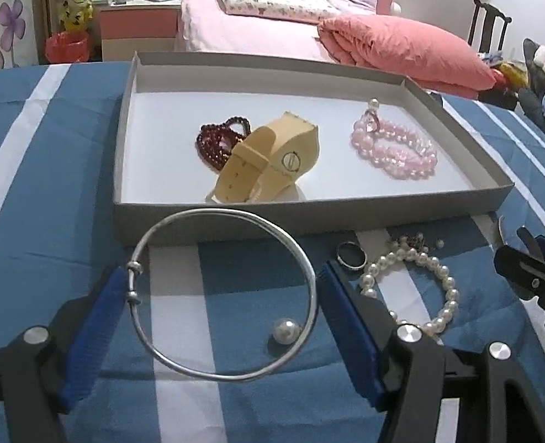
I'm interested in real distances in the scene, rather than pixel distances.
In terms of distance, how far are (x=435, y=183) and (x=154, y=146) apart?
0.798 ft

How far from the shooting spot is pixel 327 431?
13.5 centimetres

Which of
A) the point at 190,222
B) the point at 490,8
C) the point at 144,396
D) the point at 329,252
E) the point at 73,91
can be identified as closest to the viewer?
the point at 144,396

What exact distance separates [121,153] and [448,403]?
24.0 cm

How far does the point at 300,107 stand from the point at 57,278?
263 mm

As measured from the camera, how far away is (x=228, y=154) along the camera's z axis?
0.242 meters

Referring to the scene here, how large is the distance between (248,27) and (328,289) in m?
1.558

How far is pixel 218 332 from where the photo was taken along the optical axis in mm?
158

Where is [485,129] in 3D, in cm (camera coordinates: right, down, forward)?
(32.3, -12.3, 42.1)

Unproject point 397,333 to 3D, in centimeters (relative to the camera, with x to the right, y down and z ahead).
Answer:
(3.2, 2.8, 7.8)

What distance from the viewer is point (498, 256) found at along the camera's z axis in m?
0.174

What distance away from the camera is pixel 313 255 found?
0.202 meters

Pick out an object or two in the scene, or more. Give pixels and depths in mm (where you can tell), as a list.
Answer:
- thin silver bangle (219,376)
- pink bead bracelet (395,152)
- grey tray (390,218): 220 mm
- white pearl bracelet (448,293)
- dark red bead bracelet (216,141)
- cream watch (274,165)

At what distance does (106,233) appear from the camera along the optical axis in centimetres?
17.9

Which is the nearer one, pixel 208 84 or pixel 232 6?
pixel 208 84

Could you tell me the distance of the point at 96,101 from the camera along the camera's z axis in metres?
0.265

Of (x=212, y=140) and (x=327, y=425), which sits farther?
(x=212, y=140)

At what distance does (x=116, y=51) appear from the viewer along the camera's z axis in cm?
157.7
